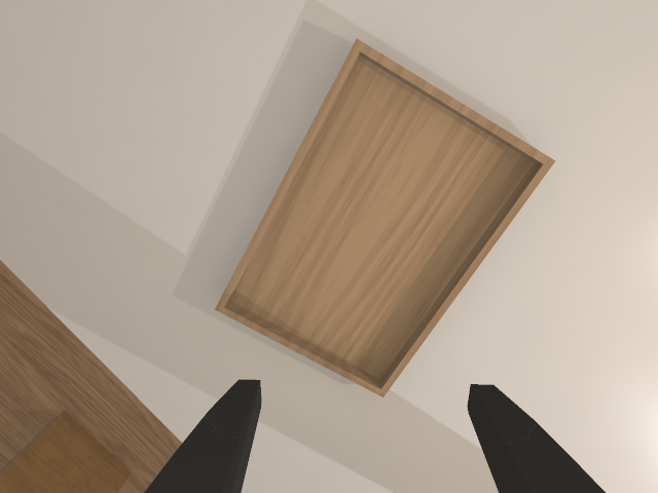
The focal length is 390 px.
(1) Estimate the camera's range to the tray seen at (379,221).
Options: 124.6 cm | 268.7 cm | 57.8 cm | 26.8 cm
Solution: 26.8 cm
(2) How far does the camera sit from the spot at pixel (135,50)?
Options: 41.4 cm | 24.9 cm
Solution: 24.9 cm
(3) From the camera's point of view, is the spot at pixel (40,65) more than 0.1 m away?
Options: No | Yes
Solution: Yes
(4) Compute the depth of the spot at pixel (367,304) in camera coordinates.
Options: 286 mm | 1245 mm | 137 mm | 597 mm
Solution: 286 mm
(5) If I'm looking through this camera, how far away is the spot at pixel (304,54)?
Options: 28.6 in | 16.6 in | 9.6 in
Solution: 9.6 in
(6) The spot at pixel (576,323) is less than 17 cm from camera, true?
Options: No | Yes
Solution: No
